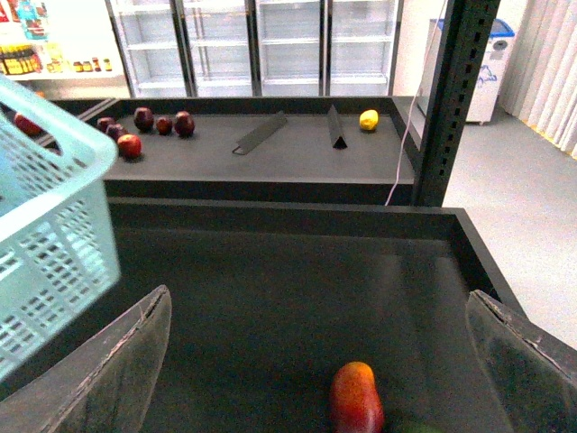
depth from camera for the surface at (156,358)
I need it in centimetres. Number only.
8.9

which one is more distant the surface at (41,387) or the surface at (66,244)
surface at (66,244)

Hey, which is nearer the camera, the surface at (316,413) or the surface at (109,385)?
surface at (109,385)

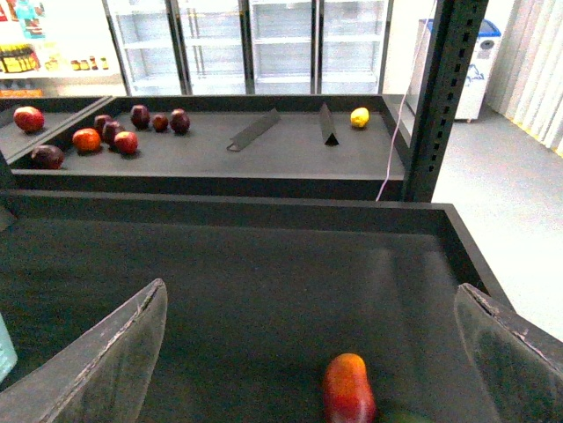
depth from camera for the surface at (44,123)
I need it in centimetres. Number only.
148.0

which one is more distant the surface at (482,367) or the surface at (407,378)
surface at (407,378)

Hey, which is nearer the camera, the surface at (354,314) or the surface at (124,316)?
surface at (124,316)

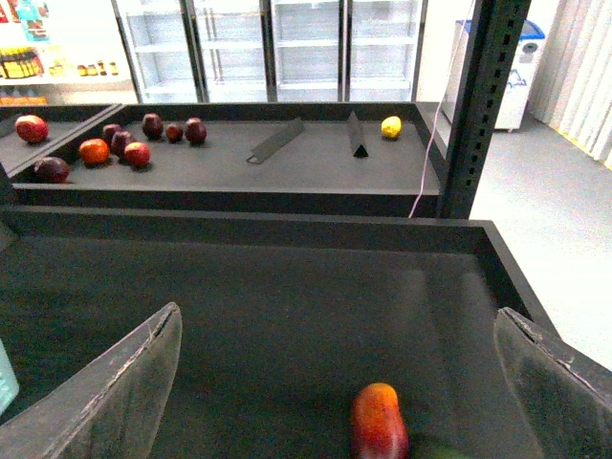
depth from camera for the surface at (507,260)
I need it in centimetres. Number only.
67.2

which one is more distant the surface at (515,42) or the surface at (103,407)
surface at (515,42)

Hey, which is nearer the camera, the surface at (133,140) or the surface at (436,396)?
surface at (436,396)

